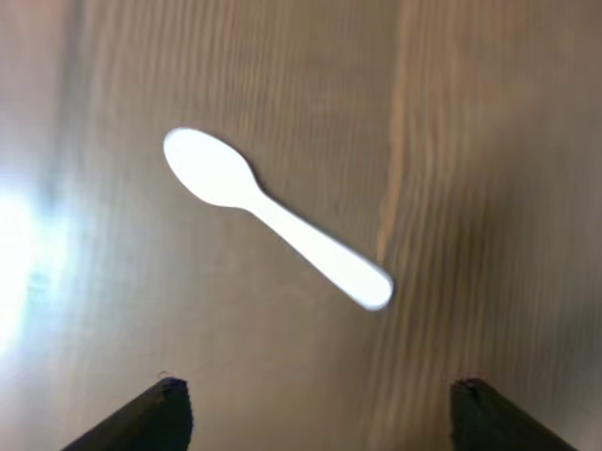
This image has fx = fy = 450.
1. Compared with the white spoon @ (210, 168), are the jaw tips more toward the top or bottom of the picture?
bottom
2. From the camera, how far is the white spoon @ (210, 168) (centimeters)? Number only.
25.8
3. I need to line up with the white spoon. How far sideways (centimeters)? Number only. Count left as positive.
5.9
